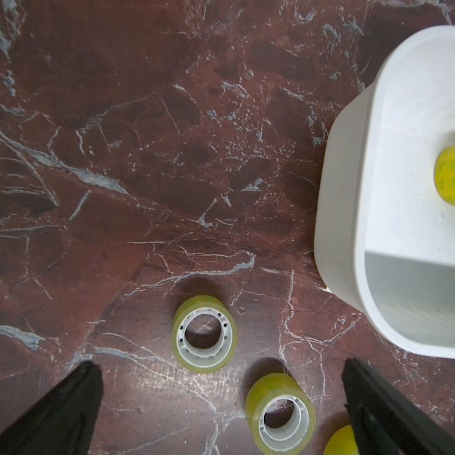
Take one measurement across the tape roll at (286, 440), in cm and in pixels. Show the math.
Real size ≈ 4.5 cm
Edges: (249, 425), (312, 404)
Apparent size = sqrt((312 - 249)^2 + (425 - 404)^2) = 66 px
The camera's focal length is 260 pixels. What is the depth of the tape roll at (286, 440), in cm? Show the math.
Distance from the camera = focal length * real size / apparent size = 260 * 4.5 / 66 = 17.7 cm
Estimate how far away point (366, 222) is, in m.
0.13
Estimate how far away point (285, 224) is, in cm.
18.9
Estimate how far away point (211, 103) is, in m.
0.18
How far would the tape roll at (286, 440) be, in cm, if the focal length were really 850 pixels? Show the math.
Distance from the camera = focal length * real size / apparent size = 850 * 4.5 / 66 = 58.0 cm
